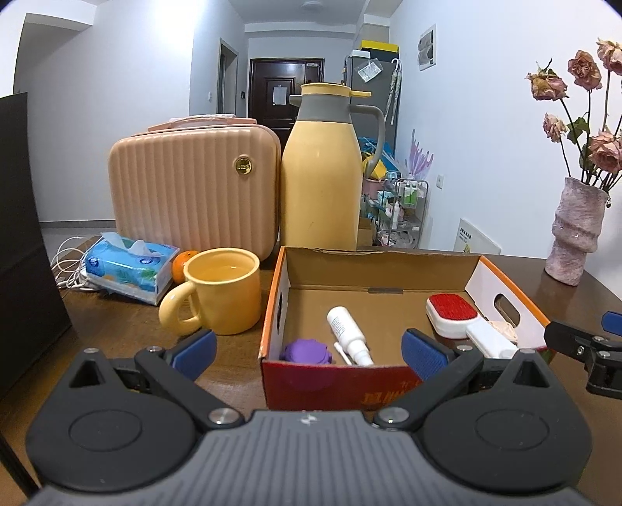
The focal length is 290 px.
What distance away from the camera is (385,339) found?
0.347 meters

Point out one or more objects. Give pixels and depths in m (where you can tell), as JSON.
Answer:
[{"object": "red-and-white lint brush", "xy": [460, 317], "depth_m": 0.286}, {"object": "peach case", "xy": [194, 195], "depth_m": 0.429}, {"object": "open cardboard box", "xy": [337, 379], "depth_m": 0.220}, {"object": "yellow mug", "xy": [221, 296], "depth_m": 0.313}, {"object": "tissue pack", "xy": [130, 268], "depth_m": 0.353}, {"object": "orange", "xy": [182, 264]}]

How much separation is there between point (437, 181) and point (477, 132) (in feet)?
1.838

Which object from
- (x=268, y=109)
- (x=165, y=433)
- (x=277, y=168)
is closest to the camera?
(x=165, y=433)

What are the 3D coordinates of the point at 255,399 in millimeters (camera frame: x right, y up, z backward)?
(-54, -136, -259)

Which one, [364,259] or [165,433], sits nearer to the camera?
[165,433]

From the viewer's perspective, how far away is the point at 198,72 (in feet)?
7.318

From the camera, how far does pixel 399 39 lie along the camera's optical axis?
7.645ft

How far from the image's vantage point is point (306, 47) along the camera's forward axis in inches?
143.21

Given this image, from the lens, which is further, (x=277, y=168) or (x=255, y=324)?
(x=277, y=168)

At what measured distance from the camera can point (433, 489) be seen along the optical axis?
1.41 inches

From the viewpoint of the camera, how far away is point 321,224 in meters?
0.460

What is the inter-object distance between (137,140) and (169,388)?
46.3 centimetres

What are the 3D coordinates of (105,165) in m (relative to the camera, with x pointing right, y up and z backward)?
(-2.145, 0.997, -2.380)

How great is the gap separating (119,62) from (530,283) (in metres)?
3.432

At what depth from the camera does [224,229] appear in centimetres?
45.6

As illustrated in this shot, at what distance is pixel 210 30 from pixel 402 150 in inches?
93.87

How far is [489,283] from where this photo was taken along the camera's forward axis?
389mm
